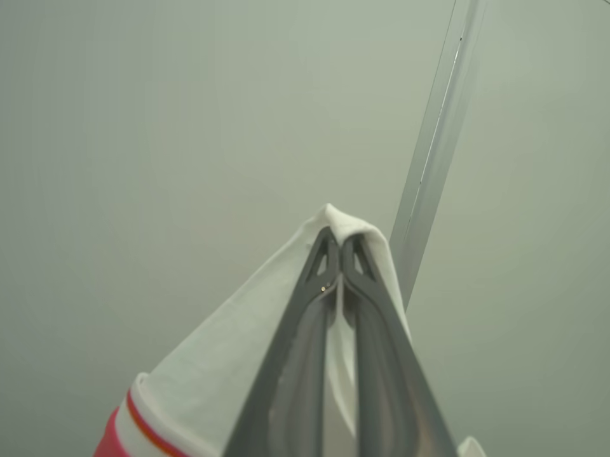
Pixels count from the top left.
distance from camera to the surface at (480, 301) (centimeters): 55
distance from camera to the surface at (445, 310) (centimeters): 55
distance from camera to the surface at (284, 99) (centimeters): 41
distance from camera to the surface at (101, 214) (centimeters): 40
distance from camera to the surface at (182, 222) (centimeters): 42
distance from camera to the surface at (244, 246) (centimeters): 45
